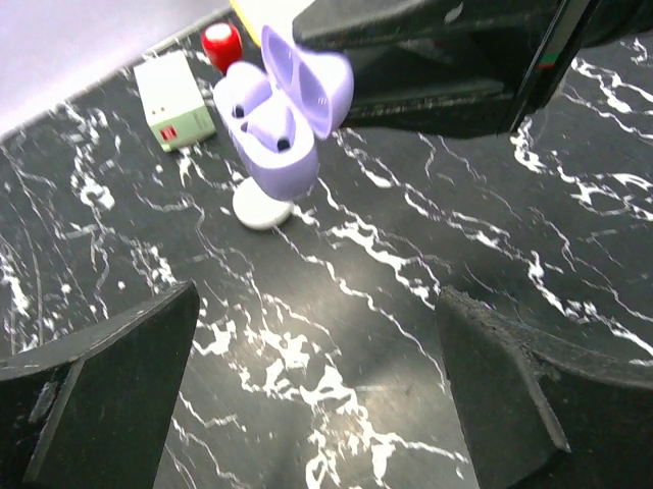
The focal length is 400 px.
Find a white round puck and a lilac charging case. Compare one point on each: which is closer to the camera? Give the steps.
White round puck: pixel (259, 213), depth ≈ 31.7 cm
Lilac charging case: pixel (275, 111), depth ≈ 11.5 cm
Compare the depths: 11.5 < 31.7
Closer: lilac charging case
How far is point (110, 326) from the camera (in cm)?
10.2
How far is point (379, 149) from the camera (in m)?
0.360
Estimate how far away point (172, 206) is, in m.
0.355
